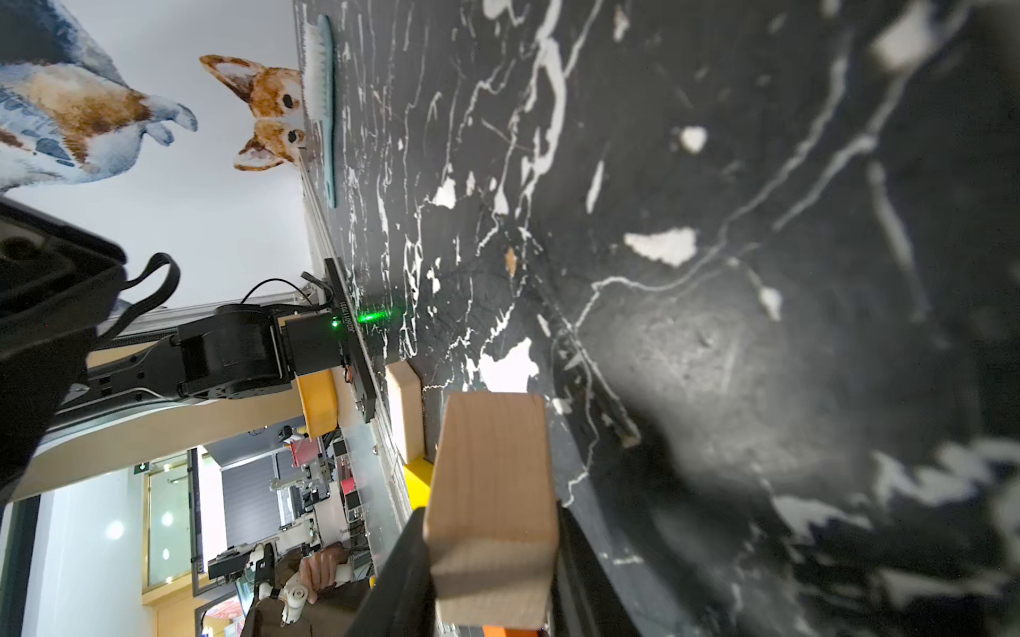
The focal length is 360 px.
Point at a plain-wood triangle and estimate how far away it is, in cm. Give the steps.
Pixel: (492, 507)
Opposite edges: (428, 504), (557, 514)
Size in pixels = √((557 − 428)² + (514 − 504)²) = 129 px
Physical size ≈ 2.7 cm
Depth = focal length × physical size / size in pixels = 360 × 2.7 / 129 = 7.5 cm
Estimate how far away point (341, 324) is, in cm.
41.0
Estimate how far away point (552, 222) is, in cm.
9.6
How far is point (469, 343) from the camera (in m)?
0.15
